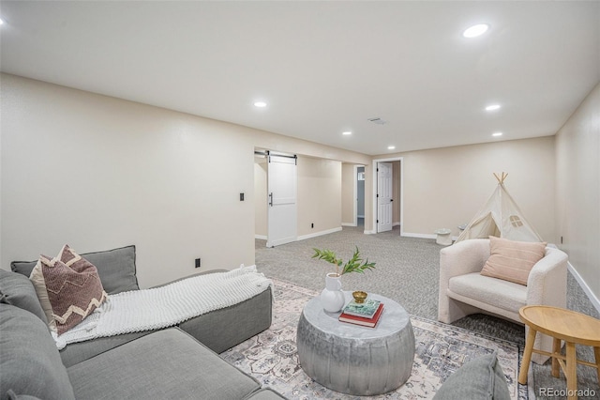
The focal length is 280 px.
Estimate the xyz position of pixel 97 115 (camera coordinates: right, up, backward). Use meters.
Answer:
(-2.12, 0.88, -2.89)

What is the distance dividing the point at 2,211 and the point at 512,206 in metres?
6.03

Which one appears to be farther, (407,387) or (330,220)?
(330,220)

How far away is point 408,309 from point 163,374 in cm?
241

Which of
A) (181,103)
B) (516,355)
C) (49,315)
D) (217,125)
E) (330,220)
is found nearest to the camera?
(49,315)

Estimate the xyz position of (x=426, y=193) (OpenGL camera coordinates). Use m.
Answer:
(3.26, 0.16, -7.12)

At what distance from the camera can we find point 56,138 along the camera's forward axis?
2.62 metres

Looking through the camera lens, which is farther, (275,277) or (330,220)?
(330,220)

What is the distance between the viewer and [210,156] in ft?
12.8

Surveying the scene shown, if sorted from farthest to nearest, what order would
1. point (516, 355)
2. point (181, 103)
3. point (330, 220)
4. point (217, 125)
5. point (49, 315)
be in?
1. point (330, 220)
2. point (217, 125)
3. point (181, 103)
4. point (516, 355)
5. point (49, 315)

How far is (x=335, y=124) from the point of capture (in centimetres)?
429

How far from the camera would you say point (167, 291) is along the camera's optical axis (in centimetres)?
228

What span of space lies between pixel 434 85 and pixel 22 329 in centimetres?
334

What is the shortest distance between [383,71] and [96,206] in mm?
3131

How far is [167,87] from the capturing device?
276cm

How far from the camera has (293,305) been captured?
2971mm

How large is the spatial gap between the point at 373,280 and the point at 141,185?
3.20 meters

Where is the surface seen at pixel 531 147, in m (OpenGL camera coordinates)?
(4.80, 1.08, -5.71)

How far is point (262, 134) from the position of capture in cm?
462

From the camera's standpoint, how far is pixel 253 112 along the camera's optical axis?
358 cm

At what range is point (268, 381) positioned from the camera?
181cm

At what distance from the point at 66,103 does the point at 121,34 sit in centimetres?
138

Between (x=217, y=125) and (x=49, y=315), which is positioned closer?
(x=49, y=315)
